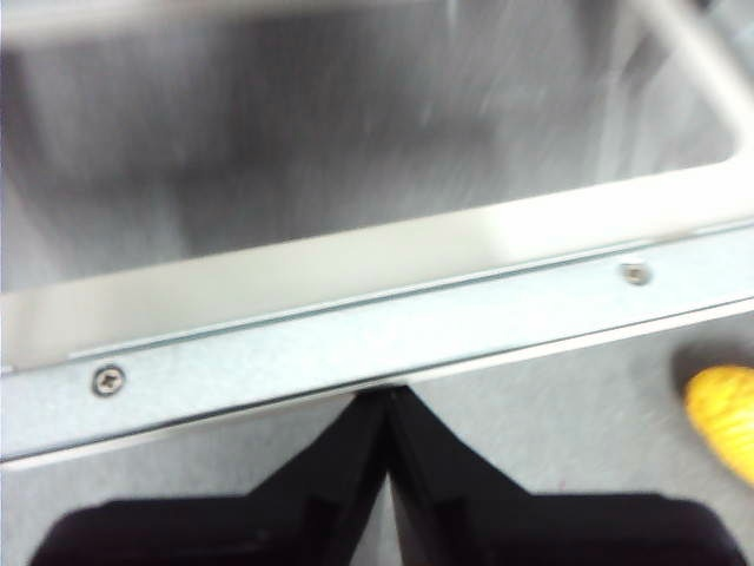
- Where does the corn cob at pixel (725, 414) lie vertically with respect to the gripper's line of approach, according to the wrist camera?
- 0.068 metres down
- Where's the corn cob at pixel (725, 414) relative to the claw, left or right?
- right
